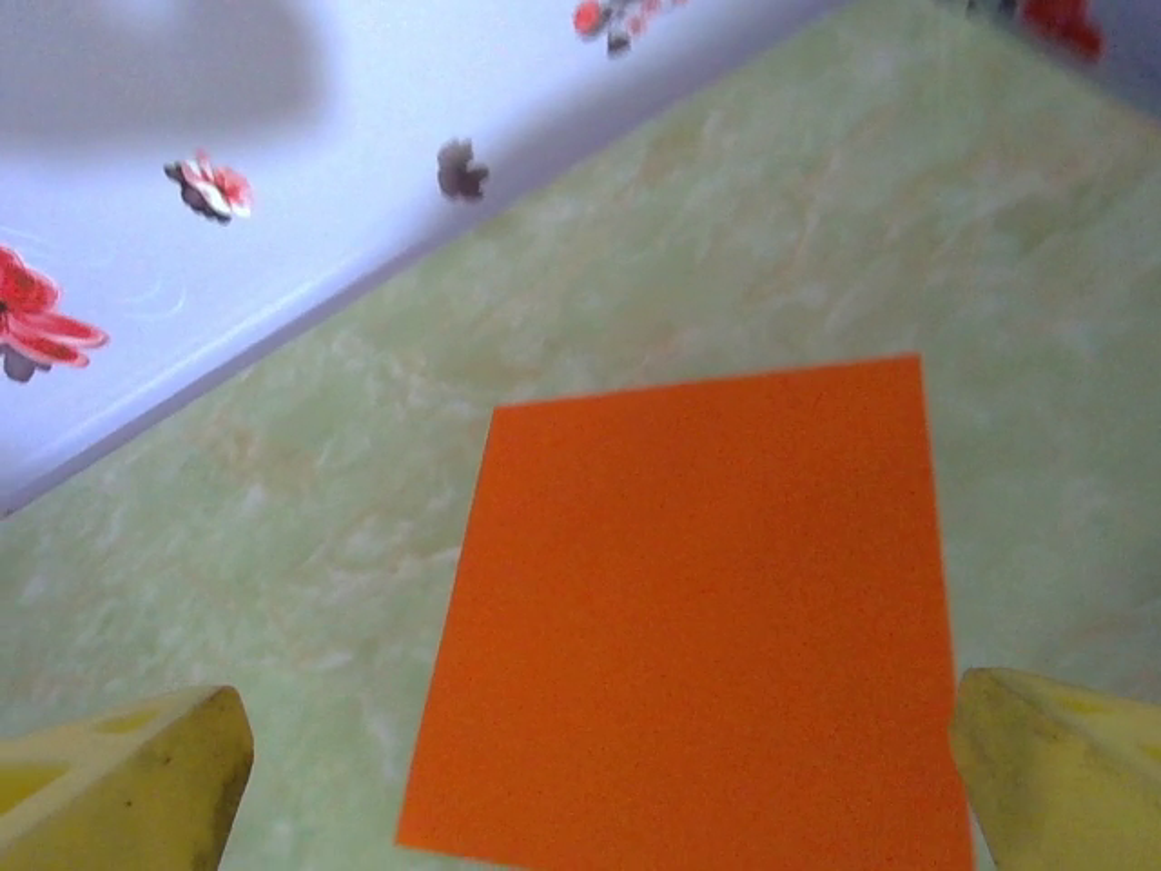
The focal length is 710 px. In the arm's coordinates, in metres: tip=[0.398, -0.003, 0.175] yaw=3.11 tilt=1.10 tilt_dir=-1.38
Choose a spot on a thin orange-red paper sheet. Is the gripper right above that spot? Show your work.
Thin orange-red paper sheet: at (695, 661)
Where the gripper would land: (817, 836)
Offset right in the picture ≈ -0.032 m
Offset up in the picture ≈ 0.058 m
Picture right, in the arm's axes = (cos(yaw), sin(yaw)) = (cos(3.11), sin(3.11)) = (-1.000, 0.032)
Picture up, in the arm's axes = (-sin(yaw), cos(yaw)) = (-0.032, -1.000)
Move = offset right * picture right + offset up * picture up = -0.032 * (-1.000, 0.032) + 0.058 * (-0.032, -1.000) = (0.030, -0.059) m
New position = tip + move = (0.398, -0.003) + (0.030, -0.059) = (0.428, -0.062) m
Distance to move = sqrt(0.030^2 + (-0.059)^2) = 0.066 m
Lined up (within 0.02 m)? 0.066 >= 0.02, so no
